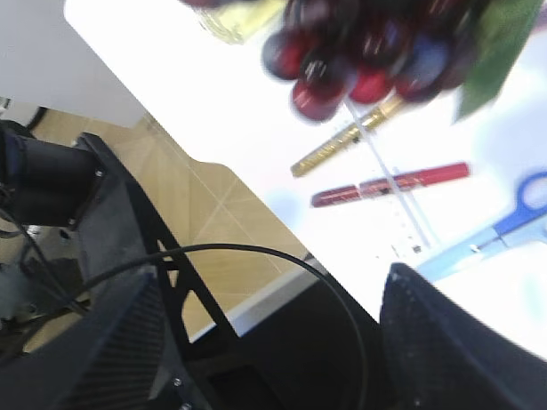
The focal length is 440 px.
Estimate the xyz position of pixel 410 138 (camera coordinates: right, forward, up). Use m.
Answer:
(0.110, 0.349, 0.054)

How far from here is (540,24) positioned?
30.1 centimetres

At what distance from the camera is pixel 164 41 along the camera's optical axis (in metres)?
0.535

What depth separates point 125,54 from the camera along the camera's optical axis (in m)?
0.579

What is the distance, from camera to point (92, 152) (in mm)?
491

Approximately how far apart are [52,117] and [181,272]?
1883mm

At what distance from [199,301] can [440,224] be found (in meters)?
0.407

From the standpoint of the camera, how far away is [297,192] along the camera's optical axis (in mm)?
406

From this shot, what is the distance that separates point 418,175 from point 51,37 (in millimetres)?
1197

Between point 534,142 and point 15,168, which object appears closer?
point 534,142

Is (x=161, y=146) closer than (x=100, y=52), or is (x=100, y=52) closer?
(x=100, y=52)

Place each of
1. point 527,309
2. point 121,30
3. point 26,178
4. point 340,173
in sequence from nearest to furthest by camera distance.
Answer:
point 527,309, point 340,173, point 26,178, point 121,30

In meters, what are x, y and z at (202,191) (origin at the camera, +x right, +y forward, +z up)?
(-0.250, 1.533, 0.047)

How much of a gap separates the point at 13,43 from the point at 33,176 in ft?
3.130

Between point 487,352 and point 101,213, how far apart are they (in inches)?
18.10

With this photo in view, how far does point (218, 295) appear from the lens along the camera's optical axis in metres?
1.454

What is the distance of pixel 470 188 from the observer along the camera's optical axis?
0.321 meters

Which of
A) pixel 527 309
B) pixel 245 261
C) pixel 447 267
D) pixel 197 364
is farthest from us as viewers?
pixel 245 261

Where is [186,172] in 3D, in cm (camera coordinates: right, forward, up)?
(-31.8, 158.8, 11.7)

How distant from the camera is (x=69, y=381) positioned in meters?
0.070

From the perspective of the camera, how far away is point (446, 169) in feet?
1.071

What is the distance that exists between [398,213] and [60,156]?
337 mm
